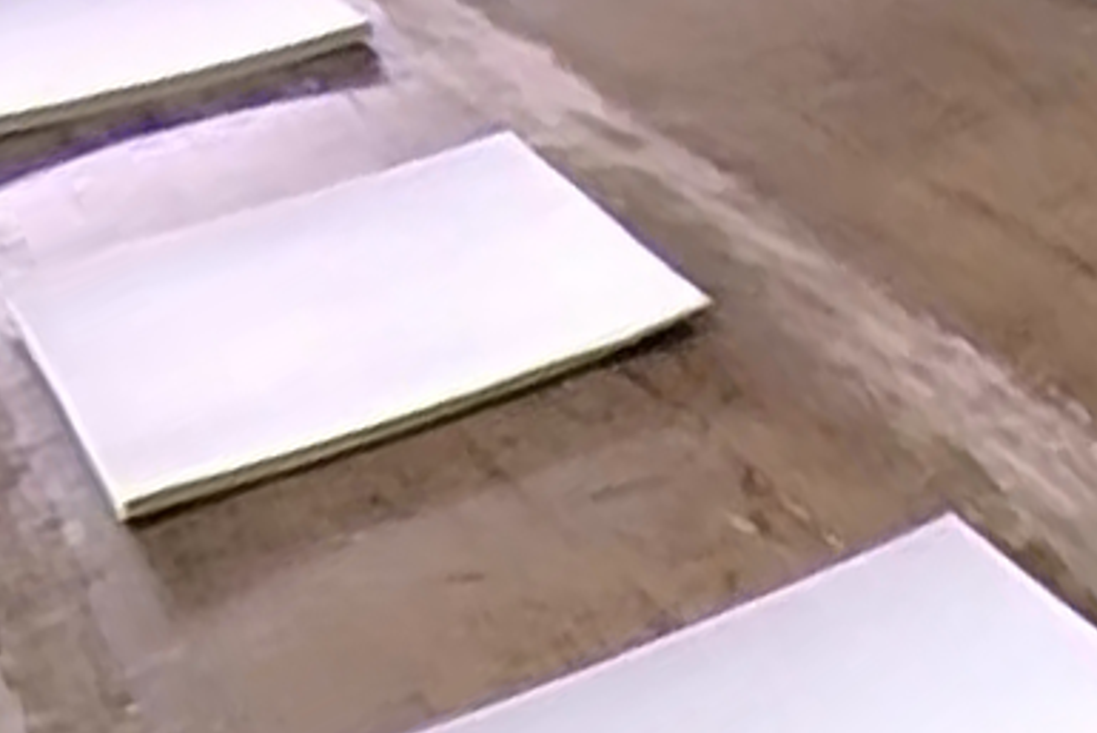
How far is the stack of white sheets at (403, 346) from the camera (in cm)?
85.5
